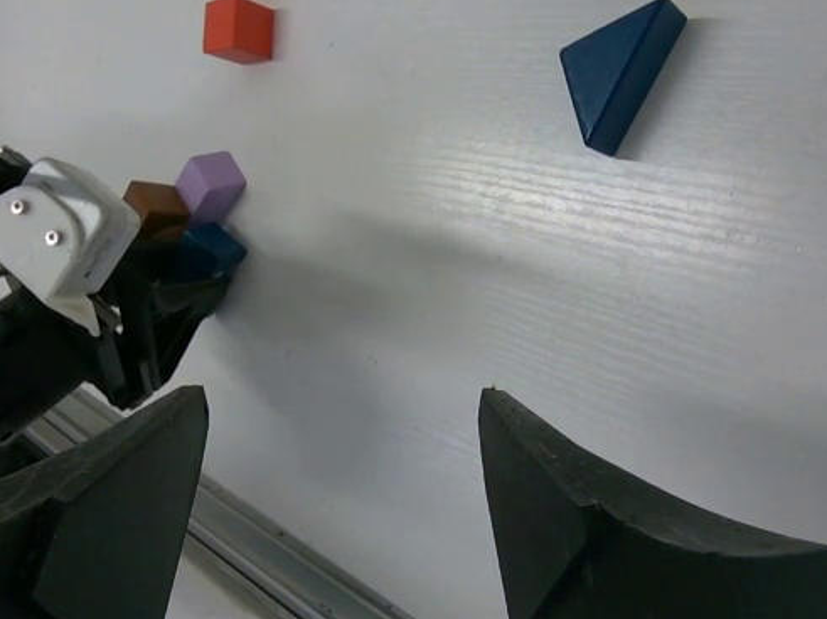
How big is the sideways gap from the hand to the metal rail at (317,569), and which way?
Options: left: 23 mm | right: 23 mm
left: 23 mm
how far ahead of the gripper tips is the metal rail at (317,569) along its axis
Options: 58 mm | 125 mm
58 mm
